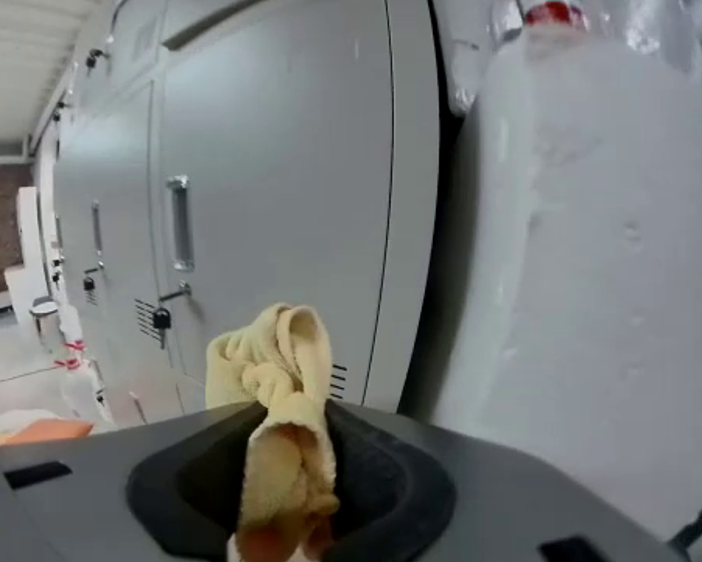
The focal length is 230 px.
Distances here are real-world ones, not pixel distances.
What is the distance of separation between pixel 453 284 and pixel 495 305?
70 millimetres

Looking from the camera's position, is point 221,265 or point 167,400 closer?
point 221,265

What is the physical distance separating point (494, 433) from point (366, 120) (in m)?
0.21

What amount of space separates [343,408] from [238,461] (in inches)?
1.97

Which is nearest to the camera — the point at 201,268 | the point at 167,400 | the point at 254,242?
the point at 254,242

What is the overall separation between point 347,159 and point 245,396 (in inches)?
6.54

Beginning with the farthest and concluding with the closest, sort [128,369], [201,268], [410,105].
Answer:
[128,369] > [201,268] > [410,105]

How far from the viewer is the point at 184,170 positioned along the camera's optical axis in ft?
0.65

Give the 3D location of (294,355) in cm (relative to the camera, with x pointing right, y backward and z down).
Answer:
(-2.5, -10.1, 3.4)

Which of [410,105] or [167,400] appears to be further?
[167,400]

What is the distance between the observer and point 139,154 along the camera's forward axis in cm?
21.1

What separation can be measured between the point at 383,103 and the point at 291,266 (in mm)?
144

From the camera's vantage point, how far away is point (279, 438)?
0.280 feet

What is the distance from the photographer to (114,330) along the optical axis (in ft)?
1.10

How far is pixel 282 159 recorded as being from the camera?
0.17 meters

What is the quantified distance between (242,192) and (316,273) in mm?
101

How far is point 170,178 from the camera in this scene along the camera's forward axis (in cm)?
20.6

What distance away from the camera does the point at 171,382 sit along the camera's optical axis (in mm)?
299

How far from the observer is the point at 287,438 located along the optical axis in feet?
0.29

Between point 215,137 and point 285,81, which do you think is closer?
point 285,81

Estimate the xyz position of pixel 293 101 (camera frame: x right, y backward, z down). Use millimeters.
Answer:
(-39, -158, -144)

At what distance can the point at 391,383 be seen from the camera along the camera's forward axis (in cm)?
19.4

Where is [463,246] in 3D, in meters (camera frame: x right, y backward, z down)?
(0.088, -0.182, -0.026)
